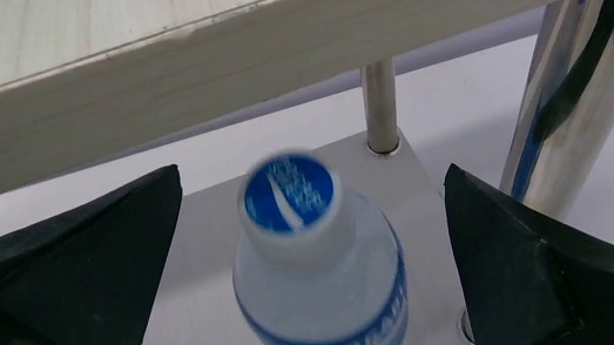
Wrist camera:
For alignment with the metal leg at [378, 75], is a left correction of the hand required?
No.

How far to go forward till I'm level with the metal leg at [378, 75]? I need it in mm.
Looks like 142 millimeters.

